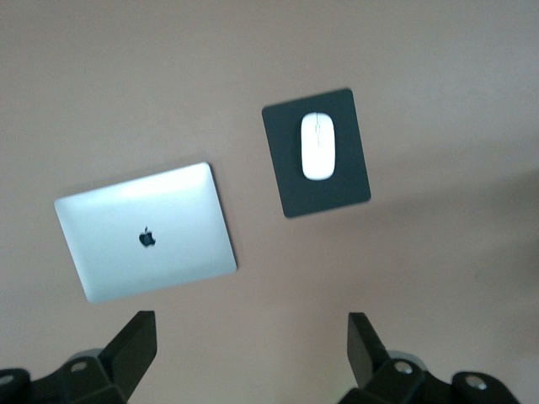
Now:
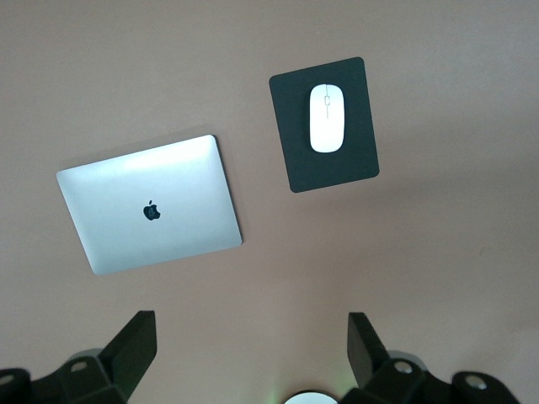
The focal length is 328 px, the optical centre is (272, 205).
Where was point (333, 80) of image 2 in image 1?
[323, 109]
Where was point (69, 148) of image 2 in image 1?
[67, 177]
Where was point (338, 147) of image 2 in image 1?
[330, 174]
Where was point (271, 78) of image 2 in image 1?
[263, 109]
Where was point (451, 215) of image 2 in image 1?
[444, 238]
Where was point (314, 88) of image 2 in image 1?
[305, 117]
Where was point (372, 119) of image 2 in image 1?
[362, 146]
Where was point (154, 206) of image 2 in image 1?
[149, 233]
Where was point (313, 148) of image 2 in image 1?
[305, 175]
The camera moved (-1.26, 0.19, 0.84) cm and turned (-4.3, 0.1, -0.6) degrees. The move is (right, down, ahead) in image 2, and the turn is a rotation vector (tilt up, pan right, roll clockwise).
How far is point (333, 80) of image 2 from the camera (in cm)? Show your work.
Match in image 1: (323, 109)
Lens distortion: small
Without the rotation = (323, 109) rotated by (4.3, -0.1, 0.6) degrees = (325, 82)
Disparity in x = 325 - 333 = -8 px, too small to triangulate
Depth: about 55.8 cm
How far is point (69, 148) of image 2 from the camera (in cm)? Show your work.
Match in image 1: (67, 177)
Lens distortion: small
Without the rotation = (67, 177) rotated by (4.3, -0.1, 0.6) degrees = (65, 150)
Disparity in x = 65 - 69 = -4 px, too small to triangulate
Depth: about 59.0 cm
